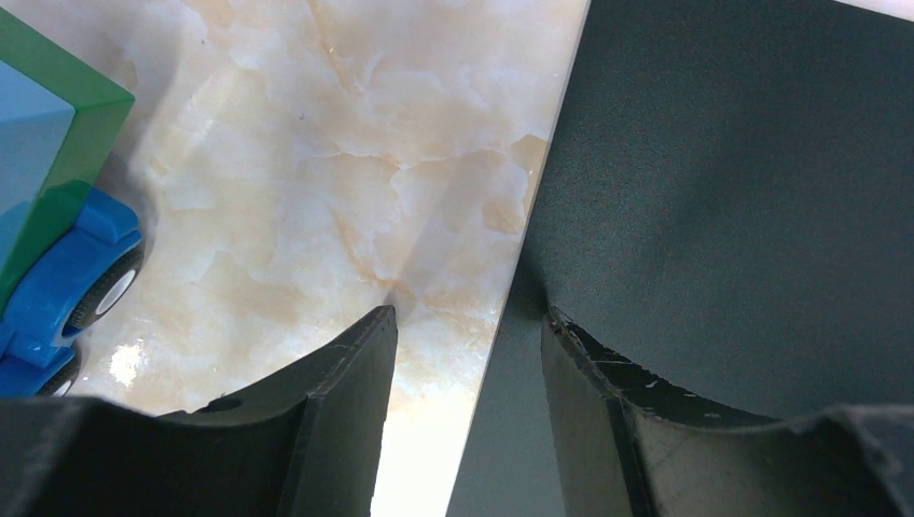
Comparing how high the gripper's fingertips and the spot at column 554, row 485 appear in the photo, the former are higher.
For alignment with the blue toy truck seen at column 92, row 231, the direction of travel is left.
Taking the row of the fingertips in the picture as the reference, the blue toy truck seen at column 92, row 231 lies above it.
